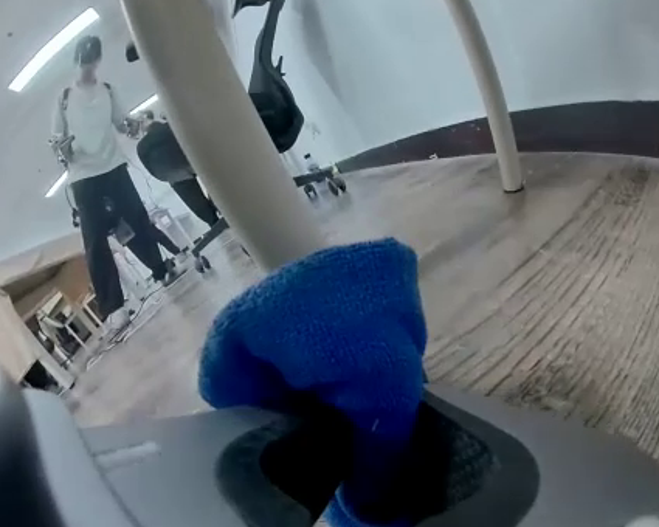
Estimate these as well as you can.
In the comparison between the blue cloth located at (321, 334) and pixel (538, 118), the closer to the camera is the blue cloth located at (321, 334).
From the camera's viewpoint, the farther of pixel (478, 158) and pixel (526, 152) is pixel (478, 158).
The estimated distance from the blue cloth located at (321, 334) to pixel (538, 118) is 0.523 m.
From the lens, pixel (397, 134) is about 0.749 m away.
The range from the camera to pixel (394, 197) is 0.483 m.
